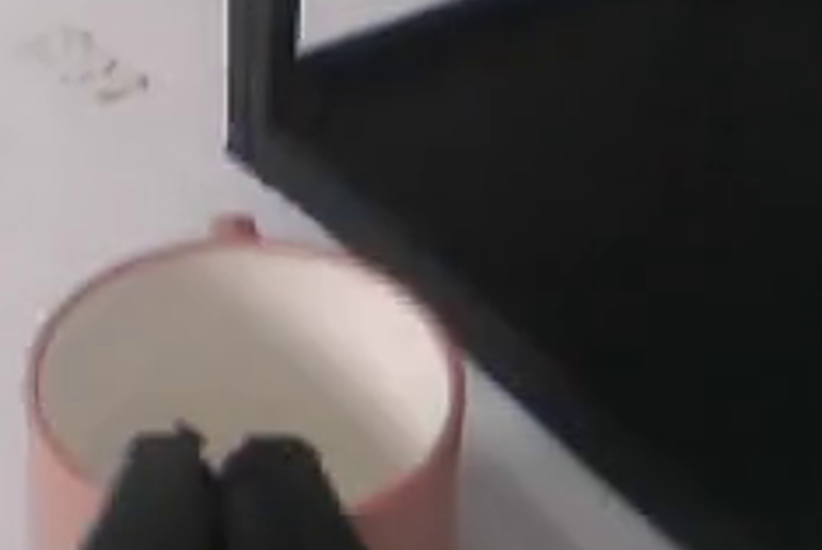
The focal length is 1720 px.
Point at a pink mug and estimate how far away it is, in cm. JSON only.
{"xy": [225, 334], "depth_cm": 35.7}
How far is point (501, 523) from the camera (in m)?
0.403
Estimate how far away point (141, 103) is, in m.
0.560
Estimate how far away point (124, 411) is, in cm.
35.7
